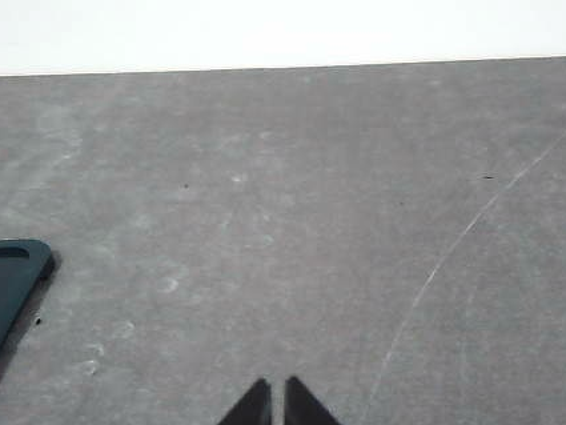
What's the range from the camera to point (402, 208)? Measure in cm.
41.7cm.
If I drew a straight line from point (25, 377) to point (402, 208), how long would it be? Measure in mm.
259mm.
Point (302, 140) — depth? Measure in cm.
52.5cm.
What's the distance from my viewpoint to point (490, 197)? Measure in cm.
42.7cm.
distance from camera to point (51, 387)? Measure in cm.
27.9cm.
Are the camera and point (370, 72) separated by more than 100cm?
No.
